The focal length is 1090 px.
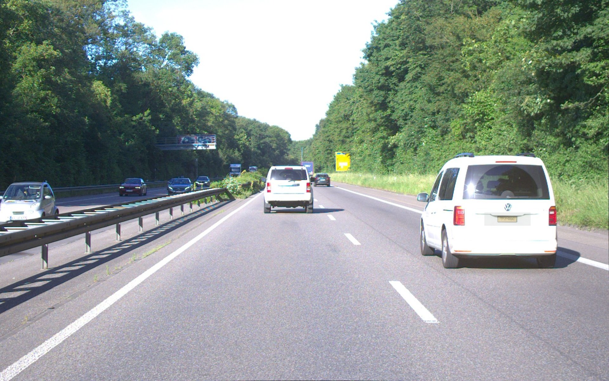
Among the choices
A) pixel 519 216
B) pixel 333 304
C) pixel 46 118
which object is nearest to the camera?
pixel 333 304

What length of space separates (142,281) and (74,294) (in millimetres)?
1359

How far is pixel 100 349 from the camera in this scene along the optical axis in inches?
371

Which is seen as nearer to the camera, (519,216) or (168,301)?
(168,301)

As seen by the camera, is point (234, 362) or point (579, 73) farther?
point (579, 73)

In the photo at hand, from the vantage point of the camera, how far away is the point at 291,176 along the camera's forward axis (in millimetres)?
38990

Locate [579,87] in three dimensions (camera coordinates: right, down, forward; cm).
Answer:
(1110, -395, 4365)

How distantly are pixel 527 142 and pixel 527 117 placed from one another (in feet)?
9.60

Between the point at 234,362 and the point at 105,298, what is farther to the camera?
the point at 105,298

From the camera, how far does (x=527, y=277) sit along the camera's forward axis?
52.6 ft

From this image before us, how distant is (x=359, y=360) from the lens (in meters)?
8.90

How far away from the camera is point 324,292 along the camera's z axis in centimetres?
1397

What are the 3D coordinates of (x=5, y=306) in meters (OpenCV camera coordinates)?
(-3.58, 1.43, 13.11)

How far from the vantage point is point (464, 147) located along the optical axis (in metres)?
76.7

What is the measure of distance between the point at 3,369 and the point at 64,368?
0.46 m

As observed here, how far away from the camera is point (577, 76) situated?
43.3 meters

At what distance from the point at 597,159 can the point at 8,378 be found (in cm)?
3668

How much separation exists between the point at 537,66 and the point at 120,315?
121 feet

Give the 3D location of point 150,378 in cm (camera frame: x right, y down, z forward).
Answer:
(-114, 142, 809)

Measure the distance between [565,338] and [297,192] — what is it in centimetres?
2872

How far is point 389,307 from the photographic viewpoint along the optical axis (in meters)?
12.5

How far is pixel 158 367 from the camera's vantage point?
8.55 meters

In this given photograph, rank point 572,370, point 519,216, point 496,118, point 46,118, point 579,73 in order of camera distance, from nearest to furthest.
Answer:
point 572,370, point 519,216, point 579,73, point 496,118, point 46,118
